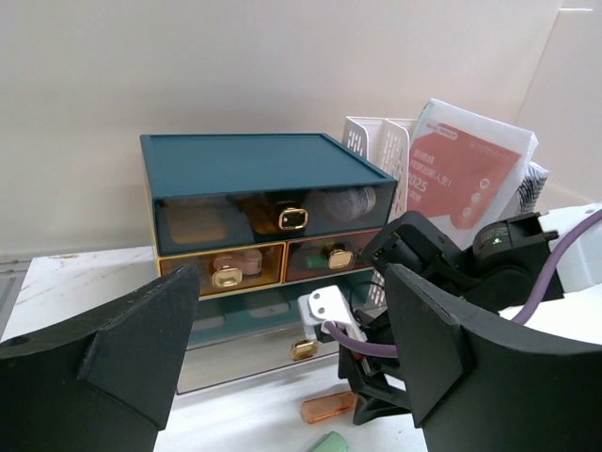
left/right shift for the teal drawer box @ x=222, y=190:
left: 87 mm
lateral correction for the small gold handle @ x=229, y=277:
left: 88 mm
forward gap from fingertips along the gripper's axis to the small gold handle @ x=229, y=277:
168 mm
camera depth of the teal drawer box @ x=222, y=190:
425 mm
